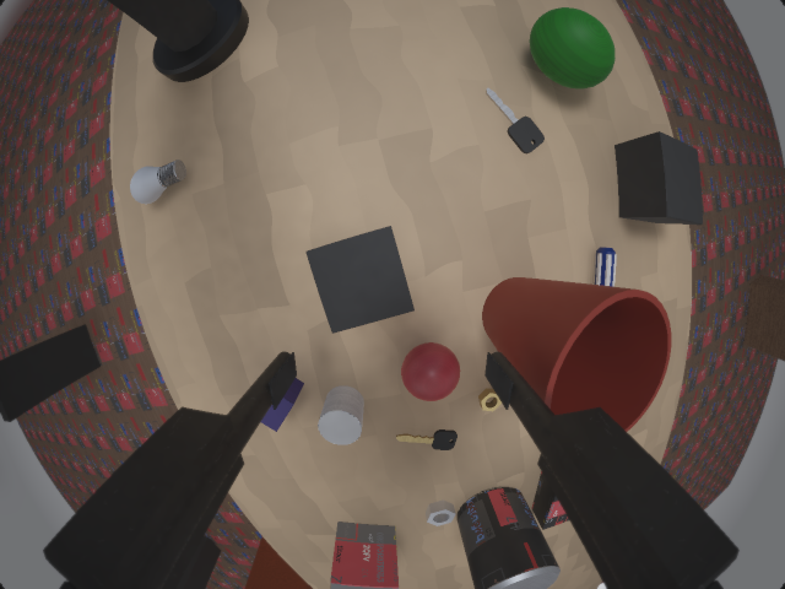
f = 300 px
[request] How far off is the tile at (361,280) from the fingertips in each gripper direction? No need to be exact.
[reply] Travel 1 inch to the left, 1 inch up and 3 inches forward.
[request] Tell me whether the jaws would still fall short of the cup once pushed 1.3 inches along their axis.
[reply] No
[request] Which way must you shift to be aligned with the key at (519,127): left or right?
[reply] Right, that's it.
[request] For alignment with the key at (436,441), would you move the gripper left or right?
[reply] The answer is right.
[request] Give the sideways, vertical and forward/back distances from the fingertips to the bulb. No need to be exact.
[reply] 7 inches to the left, 4 inches up and 2 inches forward, gripper frame.
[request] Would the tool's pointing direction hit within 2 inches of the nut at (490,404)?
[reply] No
